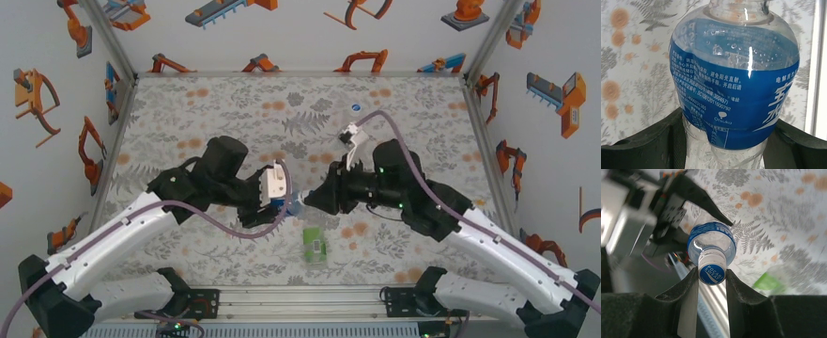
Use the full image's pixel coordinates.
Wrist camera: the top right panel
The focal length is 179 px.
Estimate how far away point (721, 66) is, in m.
0.064
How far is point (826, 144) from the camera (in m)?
0.070
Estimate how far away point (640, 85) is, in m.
0.352
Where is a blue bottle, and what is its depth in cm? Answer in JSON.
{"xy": [733, 90], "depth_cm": 6.6}
